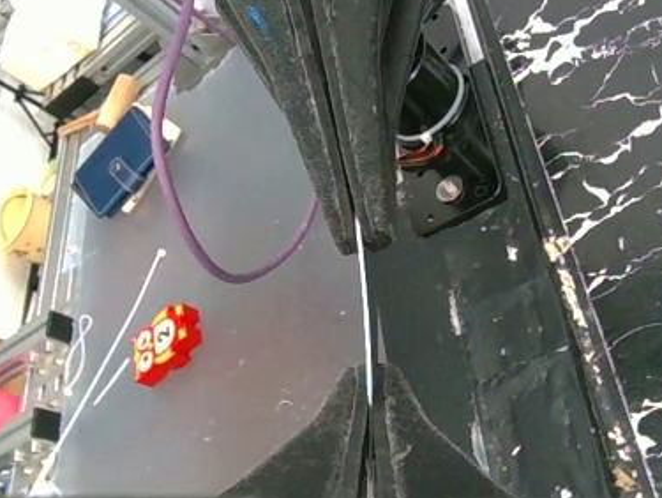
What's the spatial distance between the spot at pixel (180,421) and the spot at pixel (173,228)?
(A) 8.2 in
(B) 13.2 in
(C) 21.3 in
A

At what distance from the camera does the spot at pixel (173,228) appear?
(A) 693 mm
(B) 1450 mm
A

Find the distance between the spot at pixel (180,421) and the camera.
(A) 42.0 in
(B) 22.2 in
B

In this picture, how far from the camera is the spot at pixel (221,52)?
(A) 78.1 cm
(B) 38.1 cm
A

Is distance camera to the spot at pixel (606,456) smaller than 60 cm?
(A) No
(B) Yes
B

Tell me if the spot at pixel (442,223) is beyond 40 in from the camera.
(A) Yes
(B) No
B

